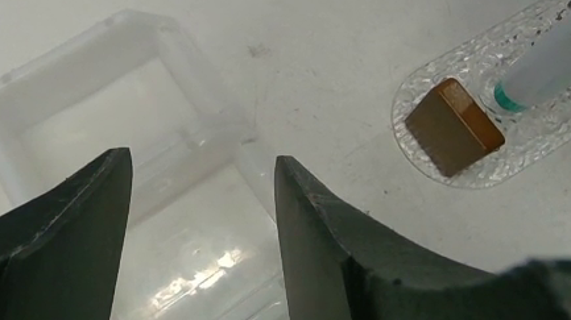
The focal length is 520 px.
how far ahead of the gripper tips is the brown block along its axis
5.8 inches
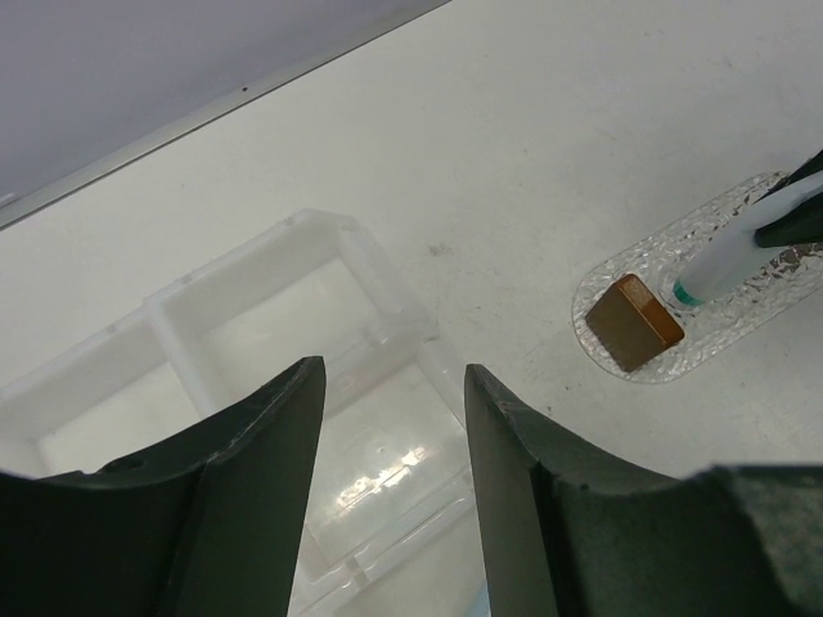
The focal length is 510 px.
how far ahead of the gripper tips is the brown block along its axis
6.0 inches
